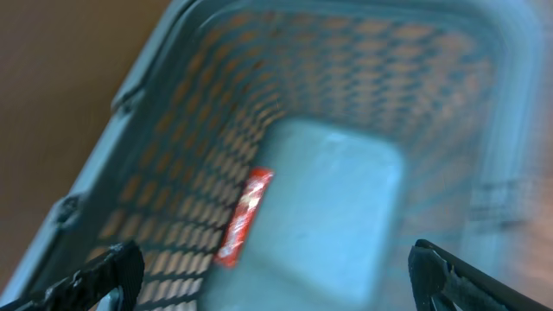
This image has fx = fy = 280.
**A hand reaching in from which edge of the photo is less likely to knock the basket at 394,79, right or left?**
Left.

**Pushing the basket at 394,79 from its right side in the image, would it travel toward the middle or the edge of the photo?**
The middle.

